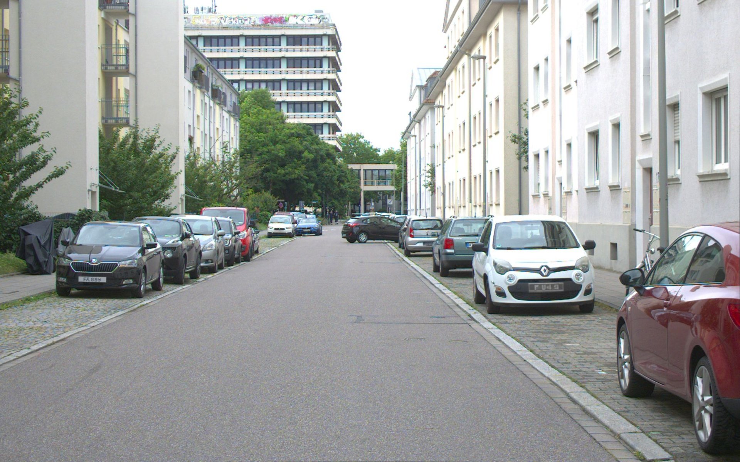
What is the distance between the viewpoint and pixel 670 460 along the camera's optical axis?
26.4 ft

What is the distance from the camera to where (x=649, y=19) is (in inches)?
1119

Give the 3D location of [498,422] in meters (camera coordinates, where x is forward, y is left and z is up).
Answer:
(9.46, -0.94, -1.40)

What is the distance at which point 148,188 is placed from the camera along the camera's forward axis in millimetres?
53798

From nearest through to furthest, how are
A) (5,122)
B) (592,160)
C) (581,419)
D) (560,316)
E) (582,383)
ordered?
(581,419) → (582,383) → (560,316) → (5,122) → (592,160)

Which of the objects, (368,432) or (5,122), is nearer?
(368,432)

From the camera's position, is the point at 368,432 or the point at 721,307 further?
the point at 368,432

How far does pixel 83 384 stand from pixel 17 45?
134 feet

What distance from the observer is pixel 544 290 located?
19.4 meters

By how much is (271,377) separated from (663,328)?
13.2ft

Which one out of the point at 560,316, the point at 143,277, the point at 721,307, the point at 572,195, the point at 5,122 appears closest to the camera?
the point at 721,307

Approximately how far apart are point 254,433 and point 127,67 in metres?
62.1

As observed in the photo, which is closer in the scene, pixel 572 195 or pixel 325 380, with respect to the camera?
pixel 325 380

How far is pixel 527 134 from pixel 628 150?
823 inches

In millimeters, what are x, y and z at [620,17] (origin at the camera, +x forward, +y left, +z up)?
(31050, -5948, 4888)

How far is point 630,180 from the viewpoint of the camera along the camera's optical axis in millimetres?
29972

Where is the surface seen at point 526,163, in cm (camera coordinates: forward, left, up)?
(5453, -657, 257)

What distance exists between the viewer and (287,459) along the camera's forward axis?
7976 millimetres

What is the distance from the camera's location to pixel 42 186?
36.9 m

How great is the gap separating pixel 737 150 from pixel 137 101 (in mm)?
60015

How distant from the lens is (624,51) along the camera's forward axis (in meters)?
30.4

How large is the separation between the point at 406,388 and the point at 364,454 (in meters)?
3.28

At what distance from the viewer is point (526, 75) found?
54.5 meters
